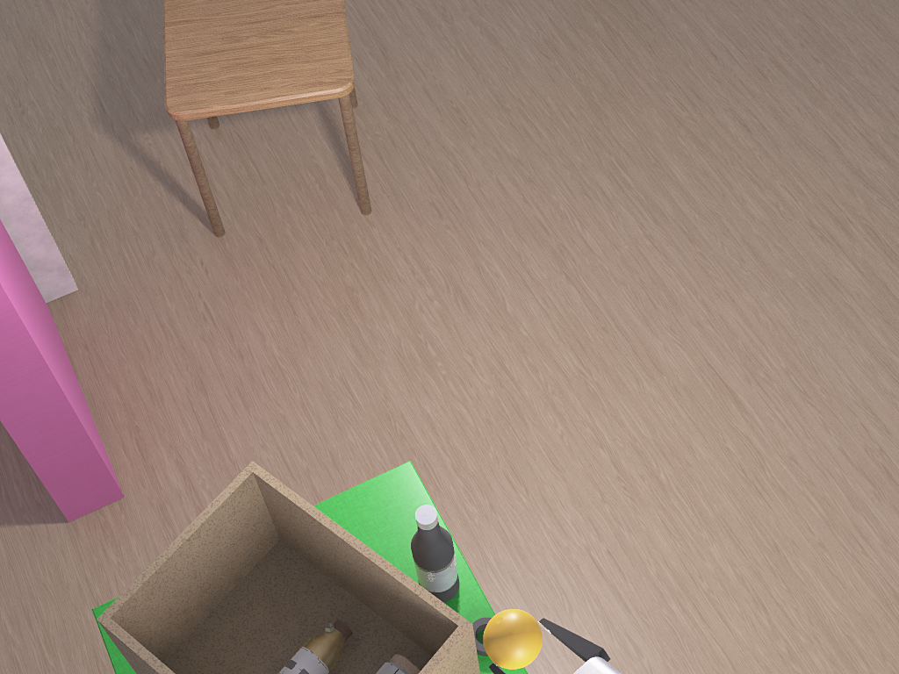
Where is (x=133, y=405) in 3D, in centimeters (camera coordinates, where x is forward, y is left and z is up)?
(323.0, 74.8, -16.3)

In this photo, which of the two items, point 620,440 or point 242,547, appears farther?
point 620,440

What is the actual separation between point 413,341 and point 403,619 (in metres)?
1.393

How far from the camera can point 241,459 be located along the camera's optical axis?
3.126 meters

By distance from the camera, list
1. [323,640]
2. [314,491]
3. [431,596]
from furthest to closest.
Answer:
1. [314,491]
2. [323,640]
3. [431,596]

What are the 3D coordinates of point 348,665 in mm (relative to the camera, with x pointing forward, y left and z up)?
(1978, 146, -476)

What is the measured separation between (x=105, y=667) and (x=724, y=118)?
206.1 centimetres

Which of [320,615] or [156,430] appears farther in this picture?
[156,430]

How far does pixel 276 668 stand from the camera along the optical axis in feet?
6.509

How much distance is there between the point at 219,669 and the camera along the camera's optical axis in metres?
1.990

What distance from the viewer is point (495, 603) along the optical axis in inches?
113.53

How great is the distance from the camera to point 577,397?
3.153m

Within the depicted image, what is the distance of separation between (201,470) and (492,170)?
1096mm

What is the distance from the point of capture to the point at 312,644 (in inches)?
76.62

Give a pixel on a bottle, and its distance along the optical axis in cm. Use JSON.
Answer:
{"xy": [319, 652], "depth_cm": 193.8}

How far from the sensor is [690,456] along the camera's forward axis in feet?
9.991

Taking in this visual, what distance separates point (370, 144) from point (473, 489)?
1077 mm

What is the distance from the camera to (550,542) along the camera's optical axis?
2.953 metres
